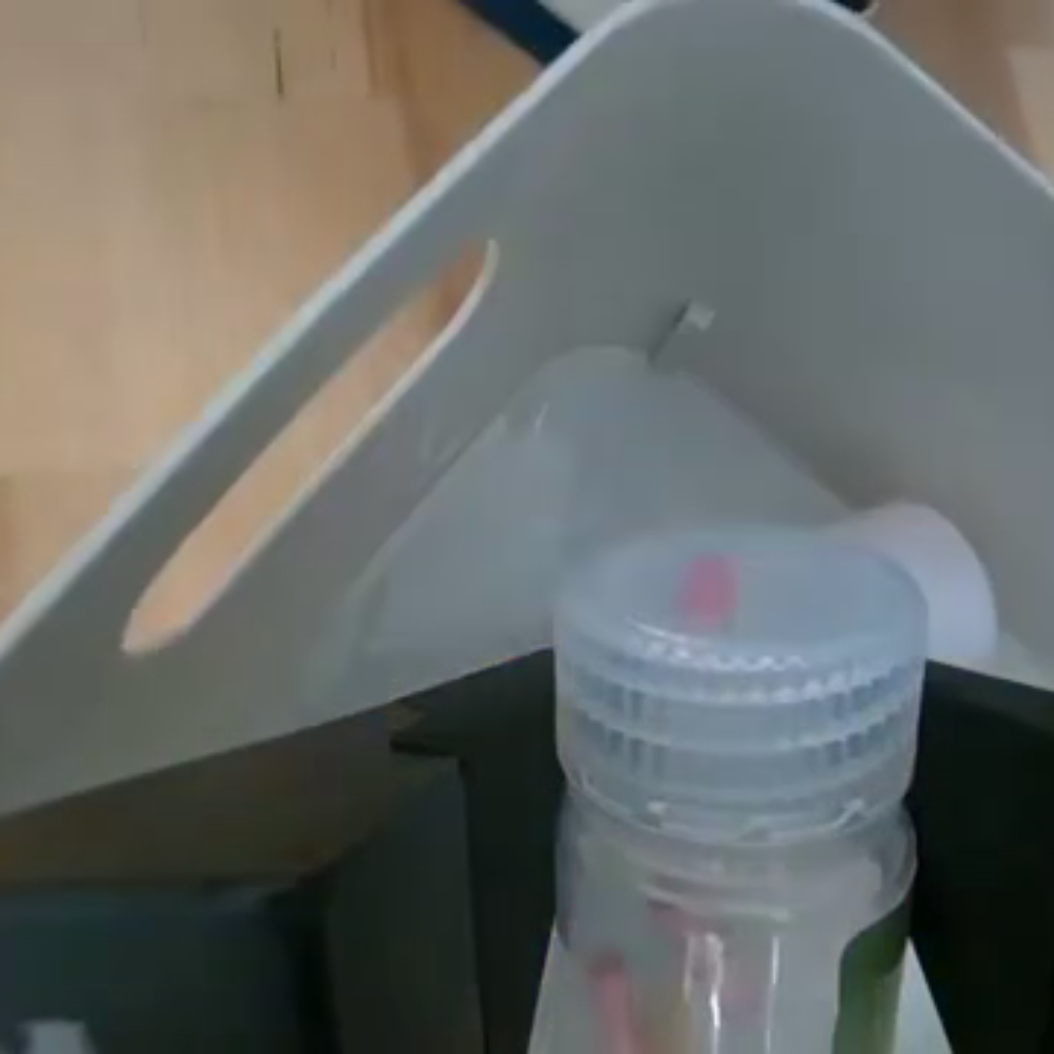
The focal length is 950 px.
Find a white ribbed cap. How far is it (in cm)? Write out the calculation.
Position in the image: (736, 630)
Endpoints: (557, 685), (920, 685)
Size in the image = 920 − 557 = 363 px
Real size ≈ 3.1 cm
Distance = focal length × real size / size in the image = 950 × 3.1 / 363 = 8.1 cm
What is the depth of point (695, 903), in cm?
8.0
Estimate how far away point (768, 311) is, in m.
0.16
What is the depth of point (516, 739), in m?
0.07
